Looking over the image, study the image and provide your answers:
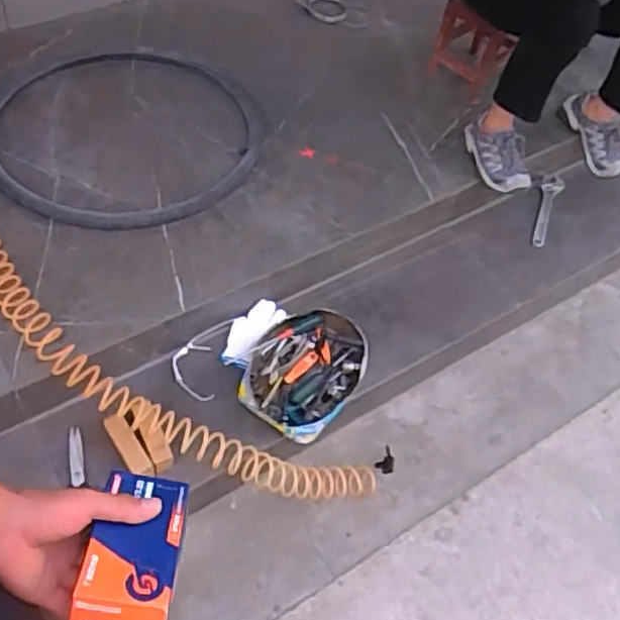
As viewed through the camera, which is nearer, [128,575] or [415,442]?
[128,575]

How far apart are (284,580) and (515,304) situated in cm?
86.9

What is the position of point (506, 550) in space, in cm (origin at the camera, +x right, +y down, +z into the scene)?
(41.8, 52.0, 156.5)

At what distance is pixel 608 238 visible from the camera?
1868mm

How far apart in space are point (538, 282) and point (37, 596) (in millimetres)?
1521

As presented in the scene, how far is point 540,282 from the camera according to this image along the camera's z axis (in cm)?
182.2

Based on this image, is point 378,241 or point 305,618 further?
point 378,241

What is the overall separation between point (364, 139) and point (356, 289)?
1.352ft

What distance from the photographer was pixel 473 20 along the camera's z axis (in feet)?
5.931

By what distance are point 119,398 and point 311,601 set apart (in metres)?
0.571

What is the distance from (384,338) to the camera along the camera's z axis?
1640 millimetres

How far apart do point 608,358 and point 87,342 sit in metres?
1.315

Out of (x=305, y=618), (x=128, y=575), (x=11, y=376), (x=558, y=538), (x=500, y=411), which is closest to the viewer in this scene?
(x=128, y=575)

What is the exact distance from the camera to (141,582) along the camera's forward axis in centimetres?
55.3

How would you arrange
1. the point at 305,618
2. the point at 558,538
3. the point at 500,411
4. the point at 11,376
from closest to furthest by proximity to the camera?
the point at 11,376 < the point at 305,618 < the point at 558,538 < the point at 500,411

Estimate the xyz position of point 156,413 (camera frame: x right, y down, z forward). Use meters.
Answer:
(-0.318, 0.209, 1.386)

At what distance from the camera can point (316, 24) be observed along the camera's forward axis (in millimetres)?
2111

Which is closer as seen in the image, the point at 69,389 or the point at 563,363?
the point at 69,389

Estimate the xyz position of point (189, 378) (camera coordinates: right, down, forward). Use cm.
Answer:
(-27.5, 15.1, 152.7)

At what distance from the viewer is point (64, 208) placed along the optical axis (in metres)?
1.537

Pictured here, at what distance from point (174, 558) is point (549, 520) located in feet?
4.052

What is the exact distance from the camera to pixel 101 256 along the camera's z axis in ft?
4.957

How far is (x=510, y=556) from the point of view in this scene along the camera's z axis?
1.561m
